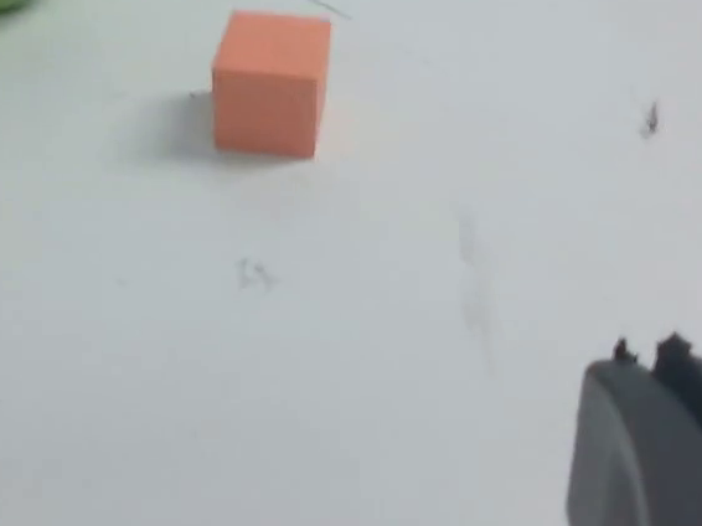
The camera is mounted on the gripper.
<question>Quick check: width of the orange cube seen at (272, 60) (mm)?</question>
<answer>about 35 millimeters</answer>
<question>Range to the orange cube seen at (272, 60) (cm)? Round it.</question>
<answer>about 35 centimeters</answer>
